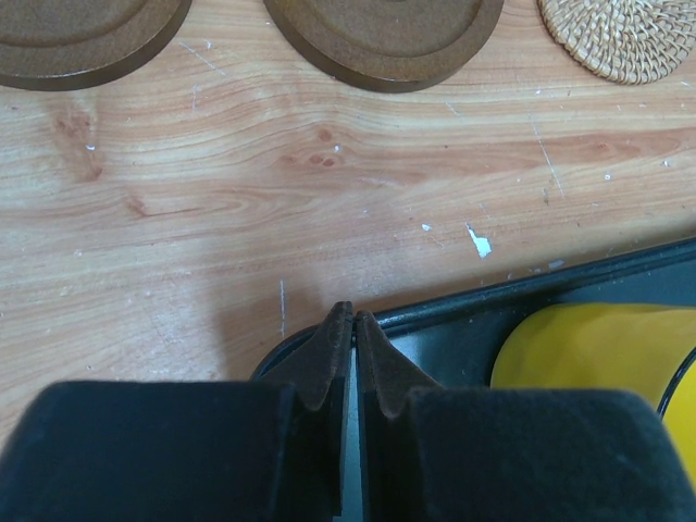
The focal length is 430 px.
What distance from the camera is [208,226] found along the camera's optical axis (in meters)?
0.164

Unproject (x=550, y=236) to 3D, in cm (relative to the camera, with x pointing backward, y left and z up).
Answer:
(-20.4, -9.4, 1.4)

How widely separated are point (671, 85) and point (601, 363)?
18.0cm

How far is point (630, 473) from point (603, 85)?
0.773 ft

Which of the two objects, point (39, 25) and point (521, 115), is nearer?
point (39, 25)

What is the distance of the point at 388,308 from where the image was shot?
182mm

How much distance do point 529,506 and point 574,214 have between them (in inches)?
8.14

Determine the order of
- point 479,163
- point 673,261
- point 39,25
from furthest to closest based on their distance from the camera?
point 673,261 → point 479,163 → point 39,25

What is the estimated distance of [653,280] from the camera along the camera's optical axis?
215 millimetres

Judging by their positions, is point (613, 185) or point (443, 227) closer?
point (443, 227)

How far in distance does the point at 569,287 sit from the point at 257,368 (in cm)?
14.3

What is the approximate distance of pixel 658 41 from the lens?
0.213 meters

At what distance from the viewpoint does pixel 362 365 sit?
0.093 meters

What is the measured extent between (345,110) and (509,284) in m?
0.100

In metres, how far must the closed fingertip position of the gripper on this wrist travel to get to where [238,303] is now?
0.048

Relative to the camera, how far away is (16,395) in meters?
0.146

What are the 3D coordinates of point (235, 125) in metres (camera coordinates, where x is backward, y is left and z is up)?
(-0.166, 0.047, 0.055)

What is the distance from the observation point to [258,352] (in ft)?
0.551

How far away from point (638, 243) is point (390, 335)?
14.4cm

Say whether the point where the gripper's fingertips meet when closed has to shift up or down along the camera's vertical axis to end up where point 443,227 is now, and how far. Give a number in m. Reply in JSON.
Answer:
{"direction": "up", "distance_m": 0.035}

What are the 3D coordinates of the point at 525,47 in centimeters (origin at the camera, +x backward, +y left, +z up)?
(-20.1, -8.2, 10.4)

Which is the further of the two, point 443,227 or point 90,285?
point 443,227

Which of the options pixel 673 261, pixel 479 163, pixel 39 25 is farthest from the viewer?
pixel 673 261

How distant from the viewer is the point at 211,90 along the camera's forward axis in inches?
6.46

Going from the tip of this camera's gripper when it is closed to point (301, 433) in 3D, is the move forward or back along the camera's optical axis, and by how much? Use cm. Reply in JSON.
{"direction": "back", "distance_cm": 10.4}

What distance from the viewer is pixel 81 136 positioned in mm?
152

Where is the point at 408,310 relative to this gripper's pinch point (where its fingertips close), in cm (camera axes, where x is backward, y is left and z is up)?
(-1.4, -2.1, 0.1)
